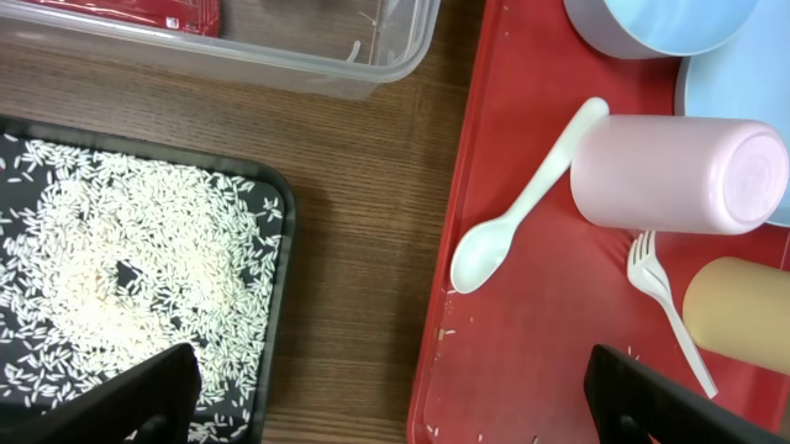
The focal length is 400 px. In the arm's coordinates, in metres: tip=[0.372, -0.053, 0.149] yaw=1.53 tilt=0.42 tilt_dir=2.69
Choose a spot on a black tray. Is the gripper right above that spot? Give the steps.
Black tray: at (22, 128)
Where the gripper would land: (348, 258)
Error right in the image ≈ -0.173 m
Error up in the image ≈ 0.073 m
Image right, in the arm's axes = (cos(yaw), sin(yaw)) = (cos(1.53), sin(1.53)) = (0.041, 0.999)
Image up, in the arm's axes = (-sin(yaw), cos(yaw)) = (-0.999, 0.041)
Move = error right × image right + error up × image up = -0.173 × (0.041, 0.999) + 0.073 × (-0.999, 0.041) = (-0.080, -0.170) m
New position = tip + move = (0.372, -0.053) + (-0.080, -0.170) = (0.292, -0.223) m
Distance to move = √((-0.080)² + (-0.170)²) = 0.188 m
Lined up (within 0.02 m)? 0.188 ≥ 0.02, so no
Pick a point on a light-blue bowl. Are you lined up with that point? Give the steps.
Light-blue bowl: at (733, 79)
Where the gripper would land: (348, 258)
Error right in the image ≈ 0.276 m
Error up in the image ≈ 0.126 m
Image right, in the arm's axes = (cos(yaw), sin(yaw)) = (cos(1.53), sin(1.53)) = (0.041, 0.999)
Image up, in the arm's axes = (-sin(yaw), cos(yaw)) = (-0.999, 0.041)
Move = error right × image right + error up × image up = 0.276 × (0.041, 0.999) + 0.126 × (-0.999, 0.041) = (-0.115, 0.281) m
New position = tip + move = (0.372, -0.053) + (-0.115, 0.281) = (0.257, 0.228) m
Distance to move = √((-0.115)² + 0.281²) = 0.304 m
Lined up (within 0.02 m)? 0.304 ≥ 0.02, so no
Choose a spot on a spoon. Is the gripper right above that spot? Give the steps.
Spoon: at (484, 246)
Where the gripper would land: (348, 258)
Error right in the image ≈ 0.088 m
Error up in the image ≈ 0.008 m
Image right, in the arm's axes = (cos(yaw), sin(yaw)) = (cos(1.53), sin(1.53)) = (0.041, 0.999)
Image up, in the arm's axes = (-sin(yaw), cos(yaw)) = (-0.999, 0.041)
Move = error right × image right + error up × image up = 0.088 × (0.041, 0.999) + 0.008 × (-0.999, 0.041) = (-0.004, 0.088) m
New position = tip + move = (0.372, -0.053) + (-0.004, 0.088) = (0.368, 0.035) m
Distance to move = √((-0.004)² + 0.088²) = 0.088 m
Lined up (within 0.02 m)? 0.088 ≥ 0.02, so no
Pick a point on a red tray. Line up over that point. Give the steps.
Red tray: at (558, 304)
Where the gripper would land: (348, 258)
Error right in the image ≈ 0.148 m
Error up in the image ≈ -0.036 m
Image right, in the arm's axes = (cos(yaw), sin(yaw)) = (cos(1.53), sin(1.53)) = (0.041, 0.999)
Image up, in the arm's axes = (-sin(yaw), cos(yaw)) = (-0.999, 0.041)
Move = error right × image right + error up × image up = 0.148 × (0.041, 0.999) + (-0.036) × (-0.999, 0.041) = (0.042, 0.146) m
New position = tip + move = (0.372, -0.053) + (0.042, 0.146) = (0.414, 0.093) m
Distance to move = √(0.042² + 0.146²) = 0.152 m
Already lined up (within 0.02 m)? 0.152 ≥ 0.02, so no
